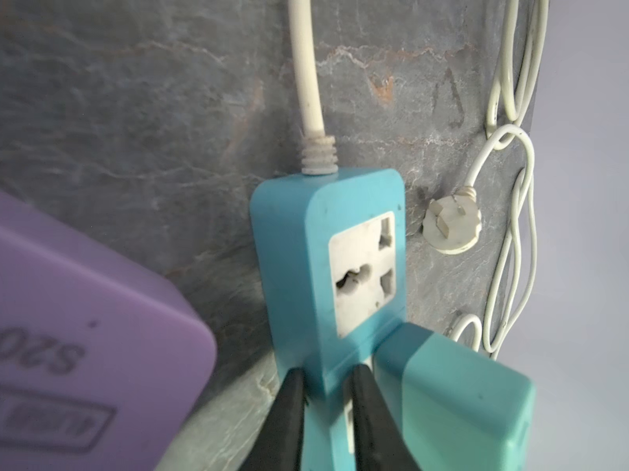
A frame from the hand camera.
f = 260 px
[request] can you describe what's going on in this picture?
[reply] a blue block with white socket panels and a thick white cable sits on a worn grey surface, with dark gripper fingers and a teal block at its lower end. a purple object with raised lettering is on the left. on the right there's a white plug and some looped white cable next to a plain pale area.
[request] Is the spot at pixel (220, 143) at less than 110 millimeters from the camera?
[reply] Yes.
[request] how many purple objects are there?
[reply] just one
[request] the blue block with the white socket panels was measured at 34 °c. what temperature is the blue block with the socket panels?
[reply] it's at 34 °c.
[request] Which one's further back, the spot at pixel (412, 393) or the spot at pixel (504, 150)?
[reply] The spot at pixel (504, 150).
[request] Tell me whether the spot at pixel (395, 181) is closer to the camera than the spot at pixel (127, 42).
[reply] No.
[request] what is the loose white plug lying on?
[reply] the grey, marbled surface
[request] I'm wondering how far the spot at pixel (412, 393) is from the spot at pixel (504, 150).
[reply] About 272 millimeters.
